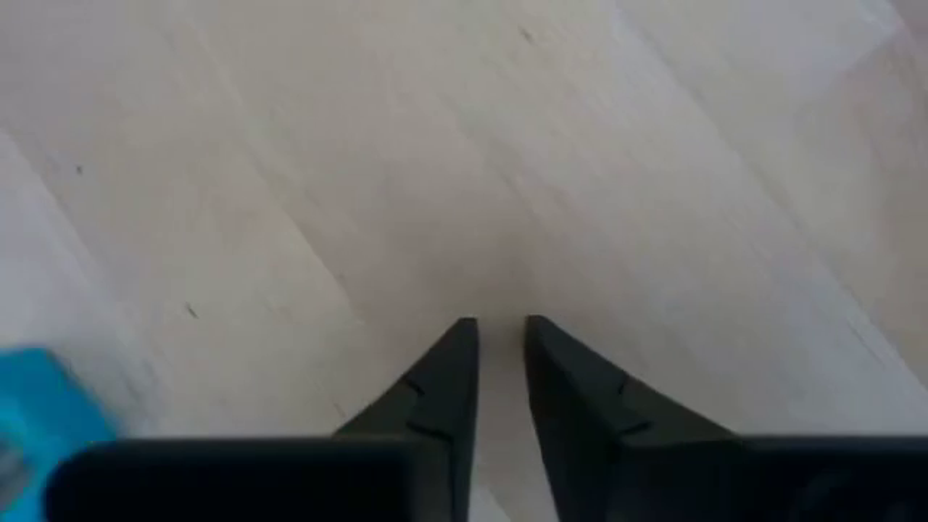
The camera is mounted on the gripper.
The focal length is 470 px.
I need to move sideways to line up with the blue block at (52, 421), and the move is 102 millimeters to the left.
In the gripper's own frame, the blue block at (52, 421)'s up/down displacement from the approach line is 16 millimeters down.
